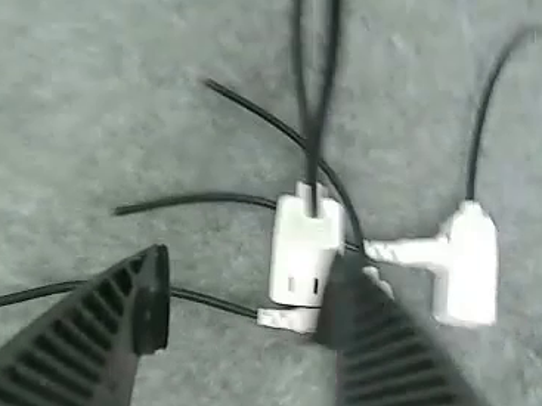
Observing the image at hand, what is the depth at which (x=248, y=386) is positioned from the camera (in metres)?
0.312

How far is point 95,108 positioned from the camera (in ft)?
1.056

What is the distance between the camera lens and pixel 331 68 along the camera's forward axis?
34.3 cm

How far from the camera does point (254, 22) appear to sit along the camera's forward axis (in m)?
0.345

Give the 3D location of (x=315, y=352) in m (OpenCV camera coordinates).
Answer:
(0.021, 0.070, 0.319)

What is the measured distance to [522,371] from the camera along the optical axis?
0.334 meters

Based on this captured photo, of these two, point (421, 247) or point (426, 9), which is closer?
point (421, 247)

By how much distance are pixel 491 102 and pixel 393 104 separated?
0.053 meters

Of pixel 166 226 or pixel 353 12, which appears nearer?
pixel 166 226

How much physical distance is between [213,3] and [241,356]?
0.179 meters

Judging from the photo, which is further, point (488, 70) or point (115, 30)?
point (488, 70)

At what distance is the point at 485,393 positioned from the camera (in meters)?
0.329

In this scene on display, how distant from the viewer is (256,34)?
34.4 cm

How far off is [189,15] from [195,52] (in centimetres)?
2.1

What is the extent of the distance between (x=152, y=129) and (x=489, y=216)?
176mm

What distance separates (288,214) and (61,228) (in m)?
0.107

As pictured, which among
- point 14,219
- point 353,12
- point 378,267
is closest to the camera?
point 14,219

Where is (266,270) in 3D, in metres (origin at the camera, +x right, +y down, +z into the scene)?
(-0.002, 0.033, 0.322)

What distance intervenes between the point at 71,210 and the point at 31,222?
19 mm

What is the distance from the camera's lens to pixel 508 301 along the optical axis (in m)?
0.339

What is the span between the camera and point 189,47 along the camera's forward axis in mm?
336

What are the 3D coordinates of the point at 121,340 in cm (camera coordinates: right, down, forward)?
(-2.3, 2.1, 10.4)

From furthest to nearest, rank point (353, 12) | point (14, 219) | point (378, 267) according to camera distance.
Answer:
point (353, 12), point (378, 267), point (14, 219)
